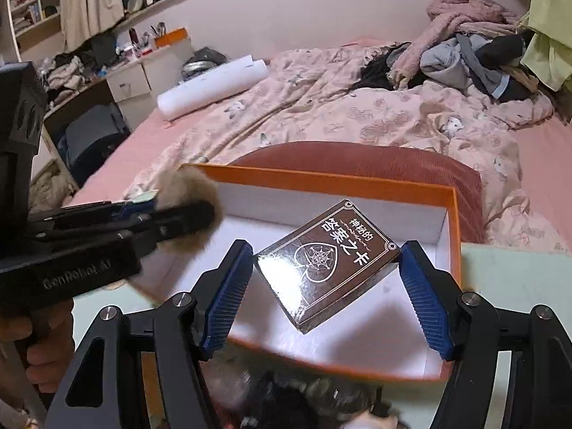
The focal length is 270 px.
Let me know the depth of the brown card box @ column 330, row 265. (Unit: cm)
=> 12.1 cm.
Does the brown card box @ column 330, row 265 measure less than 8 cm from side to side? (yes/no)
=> Yes.
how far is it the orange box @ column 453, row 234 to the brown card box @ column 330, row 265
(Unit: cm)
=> 9.1 cm.
